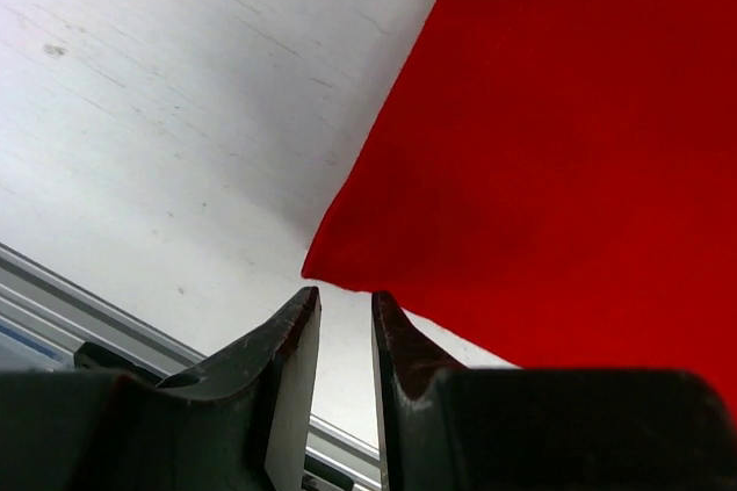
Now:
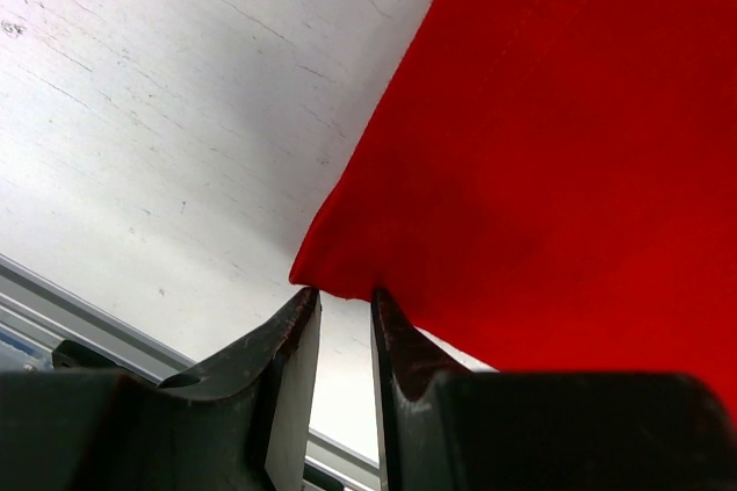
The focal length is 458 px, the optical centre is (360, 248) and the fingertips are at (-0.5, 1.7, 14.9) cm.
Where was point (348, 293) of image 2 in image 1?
[356, 286]
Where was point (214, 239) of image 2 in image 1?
[231, 238]
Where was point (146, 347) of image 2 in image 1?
[161, 347]
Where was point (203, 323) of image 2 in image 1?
[219, 320]
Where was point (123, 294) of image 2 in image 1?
[144, 295]
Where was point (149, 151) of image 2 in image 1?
[173, 157]
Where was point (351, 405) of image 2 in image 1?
[359, 399]
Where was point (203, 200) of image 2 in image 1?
[222, 201]
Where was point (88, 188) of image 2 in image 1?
[116, 193]
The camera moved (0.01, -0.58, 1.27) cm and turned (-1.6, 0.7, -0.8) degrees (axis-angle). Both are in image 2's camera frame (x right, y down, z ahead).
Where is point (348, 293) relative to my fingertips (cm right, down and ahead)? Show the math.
In image 1: (356, 286)
Lens distortion: small
With the camera's turn undone = (356, 286) rotated by (1.6, -0.7, 0.8) degrees = (350, 273)
Shift in y = 273 - 293 = -20 px
Pixels from centre = 273 - 248 = 25 px
Depth = (focal length * move down - pixels from centre * move ahead) / shift = (458 * (-0.58) - 25 * 1.27) / (-20) = (-265.64 - 31.75) / (-20) = -297.39 / (-20) = 14.9 cm
Right of the camera = (x - centre x) * depth / focal length = (348 - 360) * 14.9 / 458 = -0.4 cm
Down from the camera = (y - centre y) * depth / focal length = (293 - 248) * 14.9 / 458 = 1.5 cm
Offset = (right, down, depth) - fingertips = (-0.4, 1.5, 14.9) - (-0.5, 1.7, 14.9) = (0.1, -0.2, 0.0) cm
Is that point where the fingertips would close? yes
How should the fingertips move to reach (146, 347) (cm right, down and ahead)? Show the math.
In image 1: (161, 347)
Lens distortion: small
With the camera's turn undone = (161, 347) rotated by (1.6, -0.7, 0.8) degrees = (154, 331)
Shift in y = 331 - 347 = -16 px
Pixels from centre = 331 - 248 = 83 px
Depth = (focal length * move down - pixels from centre * move ahead) / shift = (458 * (-0.58) - 83 * 1.27) / (-16) = (-265.64 - 105.41) / (-16) = -371.05 / (-16) = 23.2 cm
Right of the camera = (x - centre x) * depth / focal length = (146 - 360) * 23.2 / 458 = -10.8 cm
Down from the camera = (y - centre y) * depth / focal length = (347 - 248) * 23.2 / 458 = 5.0 cm
Offset = (right, down, depth) - fingertips = (-10.8, 5.0, 23.2) - (-0.5, 1.7, 14.9) = (-10.3, 3.3, 8.3) cm
Is that point where the fingertips would close? no
